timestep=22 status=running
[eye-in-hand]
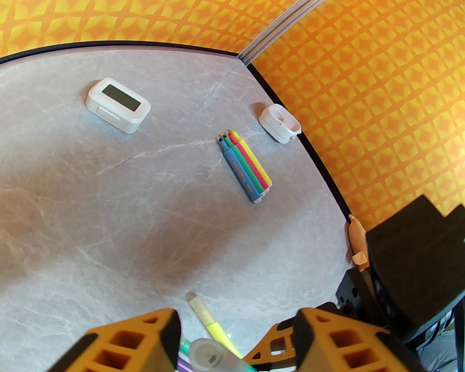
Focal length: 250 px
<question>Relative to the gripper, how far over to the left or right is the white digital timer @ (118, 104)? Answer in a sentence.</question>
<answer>Measured left/right from the fingertips, the white digital timer @ (118, 104) sits 13.0 cm left.</answer>
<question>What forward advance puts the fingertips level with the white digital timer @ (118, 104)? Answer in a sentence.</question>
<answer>Only counting the approach direction, the white digital timer @ (118, 104) is forward of the fingertip plane by 24.1 cm.</answer>
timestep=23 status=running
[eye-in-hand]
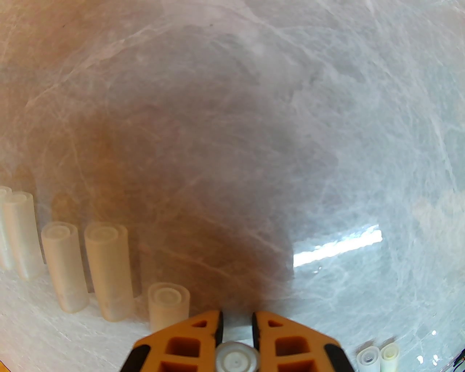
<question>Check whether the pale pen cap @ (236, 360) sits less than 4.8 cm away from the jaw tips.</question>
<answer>yes</answer>
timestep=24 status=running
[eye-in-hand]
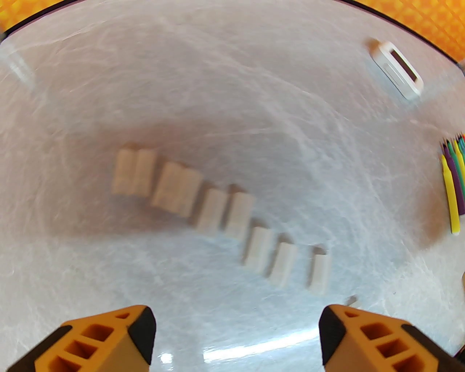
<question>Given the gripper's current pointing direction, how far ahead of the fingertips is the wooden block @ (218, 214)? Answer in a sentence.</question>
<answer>The approach-axis offset between the TCP and the wooden block @ (218, 214) is 10.5 cm.</answer>
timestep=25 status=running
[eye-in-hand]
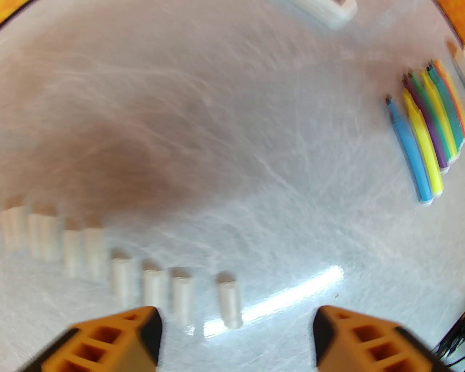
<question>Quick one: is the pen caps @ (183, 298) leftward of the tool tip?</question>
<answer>yes</answer>
